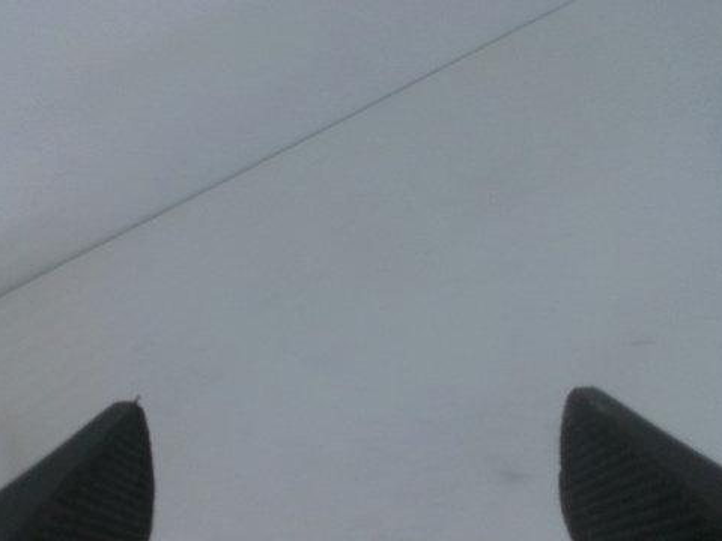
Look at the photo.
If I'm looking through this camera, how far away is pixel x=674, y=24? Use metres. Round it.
Maybe 0.74 metres.
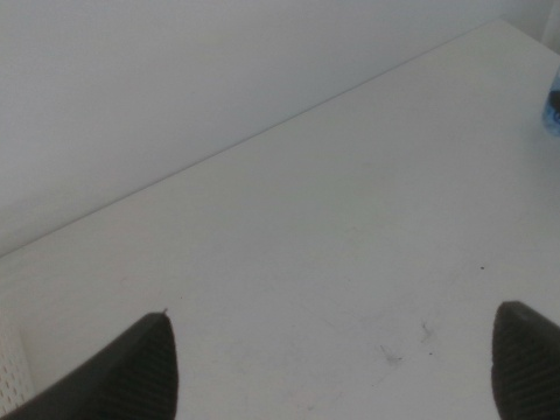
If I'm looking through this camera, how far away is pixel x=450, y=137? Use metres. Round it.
Maybe 0.72 metres.
